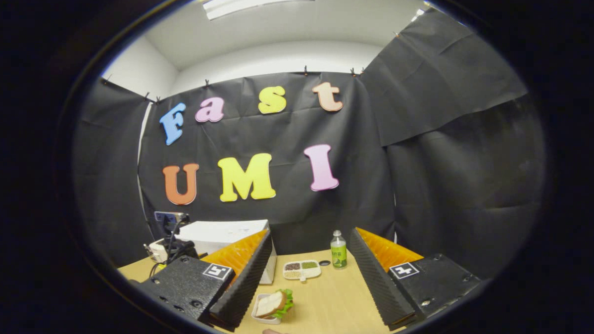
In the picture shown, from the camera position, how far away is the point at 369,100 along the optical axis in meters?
1.016

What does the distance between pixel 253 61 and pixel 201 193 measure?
64.32 inches

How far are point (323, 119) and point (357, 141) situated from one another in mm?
278

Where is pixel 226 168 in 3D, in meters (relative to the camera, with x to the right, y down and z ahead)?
(-0.441, 0.013, 0.931)

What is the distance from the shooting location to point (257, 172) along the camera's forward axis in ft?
3.109

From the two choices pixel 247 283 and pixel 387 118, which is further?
pixel 387 118

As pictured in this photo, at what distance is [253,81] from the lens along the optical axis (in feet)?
3.326

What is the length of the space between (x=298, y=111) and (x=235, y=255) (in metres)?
1.045

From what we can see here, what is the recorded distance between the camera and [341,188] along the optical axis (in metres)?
0.954

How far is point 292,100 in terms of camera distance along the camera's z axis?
1025mm

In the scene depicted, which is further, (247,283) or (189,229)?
(189,229)

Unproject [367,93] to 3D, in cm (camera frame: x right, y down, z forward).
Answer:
(53.4, -65.4, 102.3)

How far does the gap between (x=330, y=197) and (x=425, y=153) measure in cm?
62.6

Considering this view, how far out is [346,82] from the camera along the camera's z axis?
3.475 ft

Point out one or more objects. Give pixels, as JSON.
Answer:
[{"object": "sandwich", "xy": [273, 305]}, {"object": "wooden bench", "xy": [328, 305]}]

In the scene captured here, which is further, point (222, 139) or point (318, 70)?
point (318, 70)

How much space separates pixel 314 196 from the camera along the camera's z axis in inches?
36.50

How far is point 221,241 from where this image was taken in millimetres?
451
